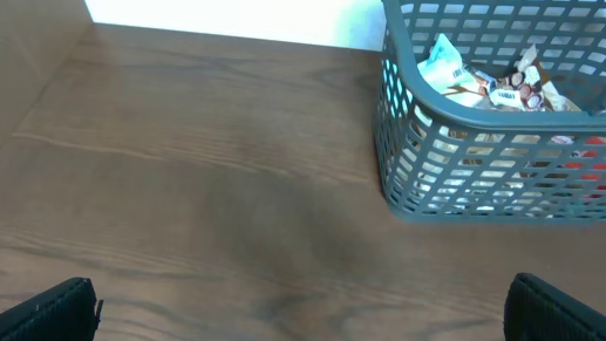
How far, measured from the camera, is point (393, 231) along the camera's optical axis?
0.58 metres

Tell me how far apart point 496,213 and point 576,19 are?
0.30m

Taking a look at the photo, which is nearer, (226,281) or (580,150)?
(580,150)

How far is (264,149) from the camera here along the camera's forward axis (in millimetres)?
653

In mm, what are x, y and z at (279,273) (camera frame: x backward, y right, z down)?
(-530, -33, 143)

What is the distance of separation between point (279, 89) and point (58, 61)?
0.46 metres

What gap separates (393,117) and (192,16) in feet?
1.77

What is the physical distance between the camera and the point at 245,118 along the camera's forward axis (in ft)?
2.26

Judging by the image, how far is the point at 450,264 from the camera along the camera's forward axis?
1.827 ft

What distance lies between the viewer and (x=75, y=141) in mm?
636

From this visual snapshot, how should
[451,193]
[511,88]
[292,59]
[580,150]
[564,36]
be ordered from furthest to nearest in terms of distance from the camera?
[292,59] > [564,36] > [511,88] > [451,193] > [580,150]

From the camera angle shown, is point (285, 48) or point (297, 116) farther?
point (285, 48)

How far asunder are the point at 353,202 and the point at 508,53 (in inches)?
13.33

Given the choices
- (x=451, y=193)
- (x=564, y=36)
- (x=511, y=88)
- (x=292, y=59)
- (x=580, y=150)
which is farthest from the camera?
(x=292, y=59)

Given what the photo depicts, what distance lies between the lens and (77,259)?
0.52 meters

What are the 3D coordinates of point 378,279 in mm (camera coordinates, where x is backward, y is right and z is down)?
(-536, 103, 151)

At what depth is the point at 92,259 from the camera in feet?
1.70

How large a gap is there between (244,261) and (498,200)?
1.182 ft

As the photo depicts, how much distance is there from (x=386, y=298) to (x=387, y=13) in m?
0.36

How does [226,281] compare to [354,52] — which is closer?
[226,281]

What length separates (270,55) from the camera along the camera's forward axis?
0.80 m

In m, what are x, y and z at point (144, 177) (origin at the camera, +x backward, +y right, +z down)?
(-0.603, -0.258, 0.012)

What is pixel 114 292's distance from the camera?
0.50 metres
